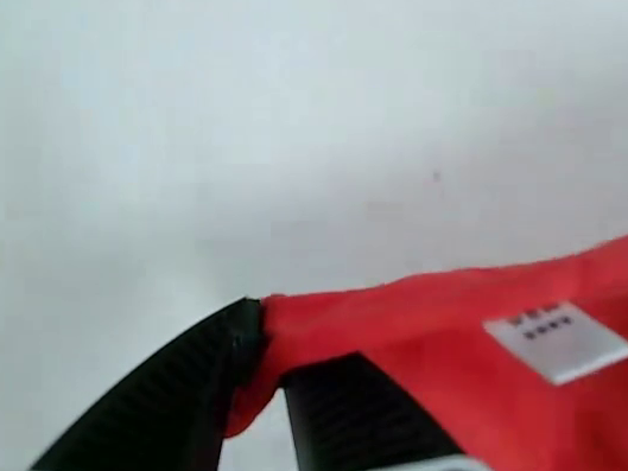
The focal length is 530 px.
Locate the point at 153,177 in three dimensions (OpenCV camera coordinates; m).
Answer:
(-0.081, -0.029, 0.267)

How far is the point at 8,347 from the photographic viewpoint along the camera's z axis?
272 millimetres

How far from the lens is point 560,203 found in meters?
0.228

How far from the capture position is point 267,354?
12.0 centimetres

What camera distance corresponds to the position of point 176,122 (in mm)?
268

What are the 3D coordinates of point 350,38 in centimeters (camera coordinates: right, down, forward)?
(1.7, -9.3, 25.6)

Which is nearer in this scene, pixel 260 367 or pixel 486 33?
pixel 260 367

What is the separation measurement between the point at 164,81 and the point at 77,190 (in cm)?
7.2

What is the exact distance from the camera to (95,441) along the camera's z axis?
8.4cm

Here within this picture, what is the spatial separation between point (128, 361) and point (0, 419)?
7.8 centimetres

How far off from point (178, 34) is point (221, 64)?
1.19 inches

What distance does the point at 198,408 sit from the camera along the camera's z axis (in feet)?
0.310

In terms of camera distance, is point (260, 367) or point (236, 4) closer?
point (260, 367)

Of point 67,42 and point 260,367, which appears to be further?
point 67,42

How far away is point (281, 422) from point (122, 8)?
0.747ft

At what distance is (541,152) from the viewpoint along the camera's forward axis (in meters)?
0.232

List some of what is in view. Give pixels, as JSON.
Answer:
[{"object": "white label", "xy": [557, 342]}]

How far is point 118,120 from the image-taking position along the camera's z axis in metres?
0.275
